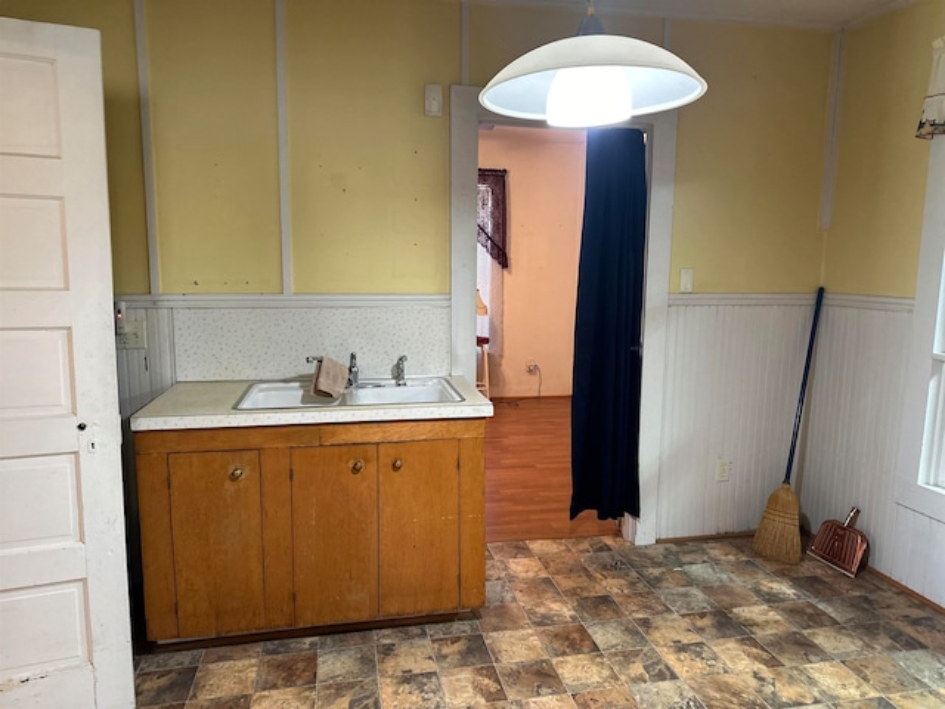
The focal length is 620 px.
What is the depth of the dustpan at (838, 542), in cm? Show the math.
Opposite edges: (858, 507), (826, 564)
Actual span ≈ 30.9 cm
Apparent span = √((858 - 826)² + (564 - 507)²) = 65 px
Depth = focal length × actual span / apparent span = 620 × 30.9 / 65 = 294.7 cm
